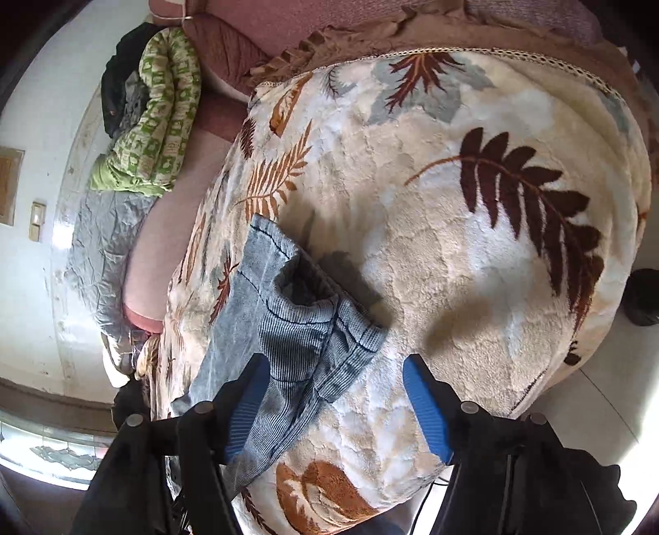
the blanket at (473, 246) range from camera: 11.6 cm
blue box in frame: no
